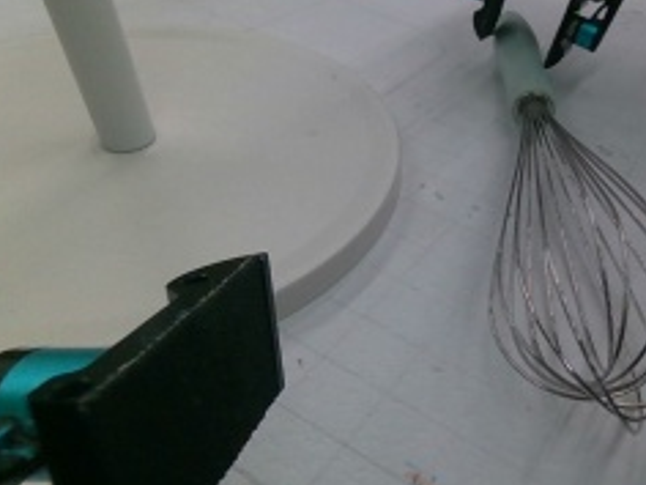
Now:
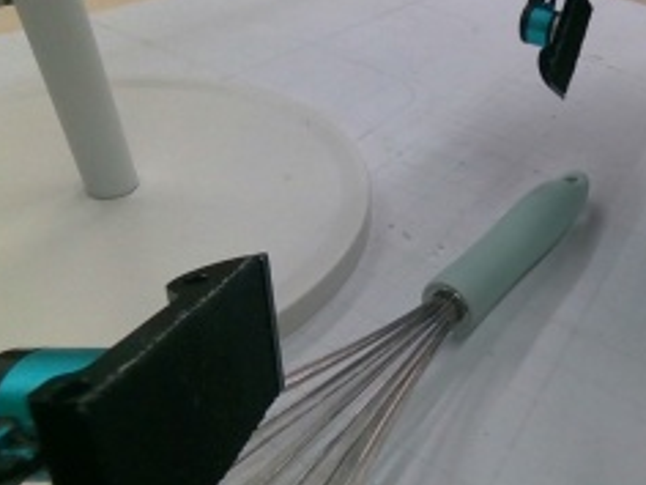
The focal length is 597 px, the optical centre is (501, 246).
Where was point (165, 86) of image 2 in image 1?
[183, 37]
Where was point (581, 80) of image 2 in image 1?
[619, 37]
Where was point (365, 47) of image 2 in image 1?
[391, 0]
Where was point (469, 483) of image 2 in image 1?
[511, 463]
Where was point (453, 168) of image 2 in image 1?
[486, 126]
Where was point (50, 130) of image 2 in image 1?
[64, 81]
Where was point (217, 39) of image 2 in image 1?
out of view
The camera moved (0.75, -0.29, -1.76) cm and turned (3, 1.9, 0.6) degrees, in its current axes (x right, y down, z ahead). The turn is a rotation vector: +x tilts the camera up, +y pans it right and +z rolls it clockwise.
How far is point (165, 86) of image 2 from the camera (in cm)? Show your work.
Match in image 1: (183, 37)
Lens distortion: small
Corrected for the turn = (183, 37) rotated by (-3, -1.9, -0.6) degrees = (161, 71)
Disparity in y = 71 - 86 = -15 px
Pixels from centre = 71 - 246 = -175 px
Depth = (focal length · move down - pixels from centre · move ahead) / disparity = (597 · (-0.29) - (-175) · (-1.76)) / (-15) = (-173.13 - 308) / (-15) = -481.13 / (-15) = 32.1 cm
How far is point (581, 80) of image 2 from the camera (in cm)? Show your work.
Match in image 1: (619, 37)
Lens distortion: small
Corrected for the turn = (619, 37) rotated by (-3, -1.9, -0.6) degrees = (595, 72)
Disparity in x = 595 - 581 = 14 px
Pixels from centre = 595 - 501 = 94 px
Depth = (focal length · move right - pixels from centre · move ahead) / disparity = (597 · 0.75 - 94 · (-1.76)) / 14 = (447.75 - (-165.44)) / 14 = 613.19 / 14 = 43.8 cm
